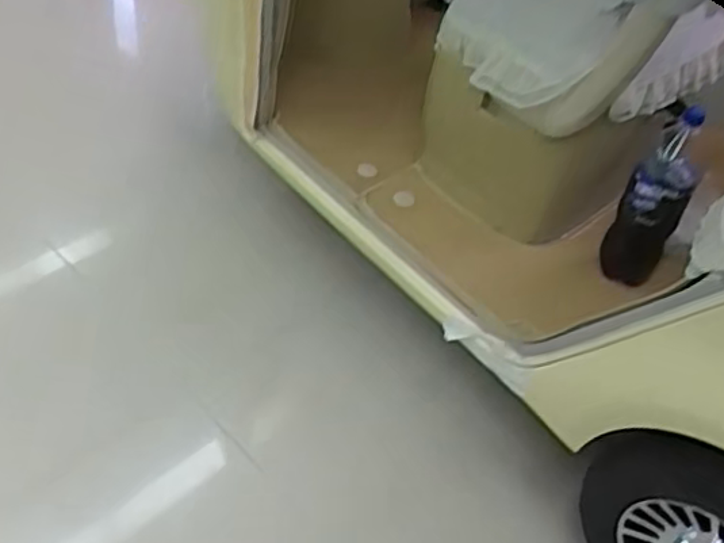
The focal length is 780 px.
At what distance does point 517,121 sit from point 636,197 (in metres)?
0.242

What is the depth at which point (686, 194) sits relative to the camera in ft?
4.461

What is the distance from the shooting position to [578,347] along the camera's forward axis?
1.205m

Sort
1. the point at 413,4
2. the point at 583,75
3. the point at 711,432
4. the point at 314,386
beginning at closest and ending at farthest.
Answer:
the point at 711,432 < the point at 583,75 < the point at 314,386 < the point at 413,4

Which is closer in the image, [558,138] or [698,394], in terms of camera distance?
[698,394]

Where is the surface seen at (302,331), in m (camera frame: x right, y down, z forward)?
(-0.147, 0.147, 1.909)

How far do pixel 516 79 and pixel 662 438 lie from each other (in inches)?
25.52

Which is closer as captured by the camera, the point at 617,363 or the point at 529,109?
the point at 617,363

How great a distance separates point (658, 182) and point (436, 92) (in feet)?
1.433

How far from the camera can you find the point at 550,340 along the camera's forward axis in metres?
1.259

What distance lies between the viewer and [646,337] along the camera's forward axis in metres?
1.105

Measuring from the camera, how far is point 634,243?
1.423m

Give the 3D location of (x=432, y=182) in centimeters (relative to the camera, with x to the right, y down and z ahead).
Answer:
(14.0, -17.8, 155.5)

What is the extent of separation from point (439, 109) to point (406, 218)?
0.228m

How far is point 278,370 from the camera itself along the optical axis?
2111mm

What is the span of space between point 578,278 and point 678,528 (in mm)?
501

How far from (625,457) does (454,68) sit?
0.740 meters

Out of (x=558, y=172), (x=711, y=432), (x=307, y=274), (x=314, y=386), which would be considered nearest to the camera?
(x=711, y=432)

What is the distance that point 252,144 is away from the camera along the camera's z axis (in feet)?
5.627

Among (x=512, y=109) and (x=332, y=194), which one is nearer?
(x=512, y=109)

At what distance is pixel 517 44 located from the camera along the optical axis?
139.6 cm

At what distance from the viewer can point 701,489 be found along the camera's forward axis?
3.666 ft

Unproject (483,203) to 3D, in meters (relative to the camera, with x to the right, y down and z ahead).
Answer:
(0.236, -0.131, 1.509)
